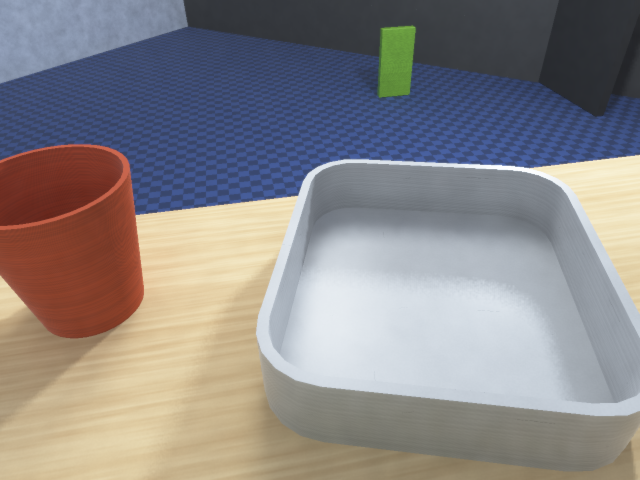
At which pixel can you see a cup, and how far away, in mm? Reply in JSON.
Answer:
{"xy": [75, 248], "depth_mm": 221}

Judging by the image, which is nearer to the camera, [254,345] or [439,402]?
[439,402]

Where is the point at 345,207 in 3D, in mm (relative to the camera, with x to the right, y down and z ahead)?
(19, -24, 352)

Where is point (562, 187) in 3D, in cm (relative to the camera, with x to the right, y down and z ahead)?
(15.1, -3.3, 29.8)

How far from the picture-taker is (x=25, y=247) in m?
0.210

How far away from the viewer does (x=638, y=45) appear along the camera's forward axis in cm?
220.2

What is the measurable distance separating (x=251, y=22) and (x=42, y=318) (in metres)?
3.465

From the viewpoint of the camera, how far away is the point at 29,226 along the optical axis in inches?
8.00

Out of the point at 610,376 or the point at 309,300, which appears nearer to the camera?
the point at 610,376

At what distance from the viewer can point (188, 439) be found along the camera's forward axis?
0.696 ft

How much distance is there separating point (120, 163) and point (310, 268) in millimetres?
124

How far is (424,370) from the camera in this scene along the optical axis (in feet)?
0.771

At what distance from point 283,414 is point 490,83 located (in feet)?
8.680

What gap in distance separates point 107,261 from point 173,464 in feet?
0.334

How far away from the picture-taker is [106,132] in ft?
7.021

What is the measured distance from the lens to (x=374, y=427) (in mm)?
197

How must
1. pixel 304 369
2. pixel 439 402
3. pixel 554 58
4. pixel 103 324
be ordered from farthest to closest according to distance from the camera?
pixel 554 58 → pixel 103 324 → pixel 304 369 → pixel 439 402

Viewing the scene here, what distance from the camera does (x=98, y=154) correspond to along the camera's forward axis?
26.4 centimetres
